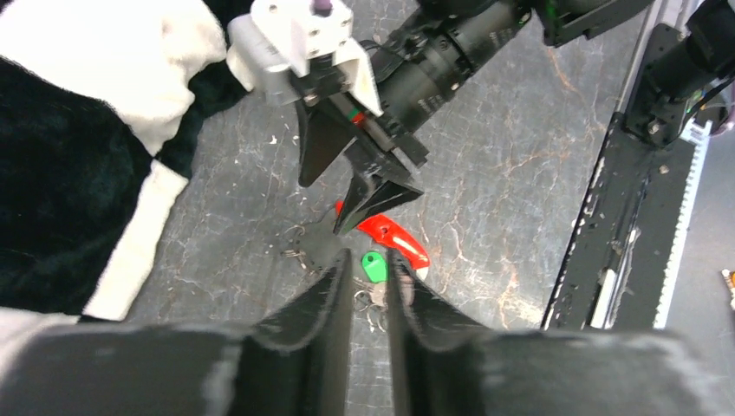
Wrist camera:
**how far left or right do the fingers have to go to be in line with the green key at (374,266)**
right: 4 mm

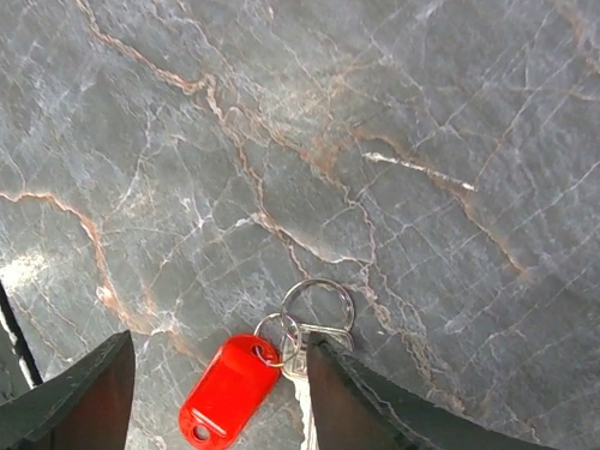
**how far left or right do the fingers have to go to be in line with the keys at (228,393)**
right: 3 mm

